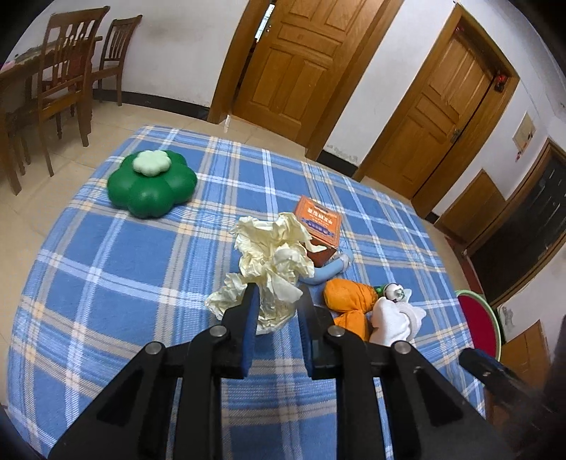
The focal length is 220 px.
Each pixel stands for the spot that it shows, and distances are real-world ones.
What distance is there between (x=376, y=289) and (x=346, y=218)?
0.122 m

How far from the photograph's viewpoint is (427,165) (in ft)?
5.953

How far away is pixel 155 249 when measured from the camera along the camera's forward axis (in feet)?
0.521

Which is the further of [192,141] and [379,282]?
[192,141]

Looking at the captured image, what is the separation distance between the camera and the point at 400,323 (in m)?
0.149

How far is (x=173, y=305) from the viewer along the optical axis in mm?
137

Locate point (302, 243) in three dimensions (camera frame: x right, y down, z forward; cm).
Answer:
(1.3, 0.5, 12.7)

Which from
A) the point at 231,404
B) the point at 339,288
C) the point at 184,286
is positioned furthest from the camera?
the point at 339,288

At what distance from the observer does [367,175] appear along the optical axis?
1.995m

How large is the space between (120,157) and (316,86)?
1.773m

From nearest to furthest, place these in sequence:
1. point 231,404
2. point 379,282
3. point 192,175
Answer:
point 231,404 → point 192,175 → point 379,282

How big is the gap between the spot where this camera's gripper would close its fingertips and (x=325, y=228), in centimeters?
7.7

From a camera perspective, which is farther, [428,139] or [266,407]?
[428,139]

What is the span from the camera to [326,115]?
1.516m

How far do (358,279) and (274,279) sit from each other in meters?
0.143

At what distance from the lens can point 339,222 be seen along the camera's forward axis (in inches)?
7.78

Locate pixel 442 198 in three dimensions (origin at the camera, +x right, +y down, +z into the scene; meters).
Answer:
(1.677, -0.370, 1.775)

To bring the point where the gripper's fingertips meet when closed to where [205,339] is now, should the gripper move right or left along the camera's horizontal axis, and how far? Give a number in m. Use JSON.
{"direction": "left", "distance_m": 0.027}

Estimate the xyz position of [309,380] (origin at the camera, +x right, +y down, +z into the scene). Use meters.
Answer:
(0.022, 0.109, 0.134)

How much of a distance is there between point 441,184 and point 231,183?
2293mm

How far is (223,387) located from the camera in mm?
113

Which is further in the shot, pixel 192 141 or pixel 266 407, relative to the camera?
pixel 192 141

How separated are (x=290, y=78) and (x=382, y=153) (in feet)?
3.549

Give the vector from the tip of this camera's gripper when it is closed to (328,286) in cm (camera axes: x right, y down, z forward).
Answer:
(4.1, 0.9, 4.5)

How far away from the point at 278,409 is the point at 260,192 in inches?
8.81

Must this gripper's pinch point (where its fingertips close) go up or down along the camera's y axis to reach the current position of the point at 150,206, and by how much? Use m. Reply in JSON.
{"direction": "up", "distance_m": 0.059}

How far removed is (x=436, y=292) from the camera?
263 mm
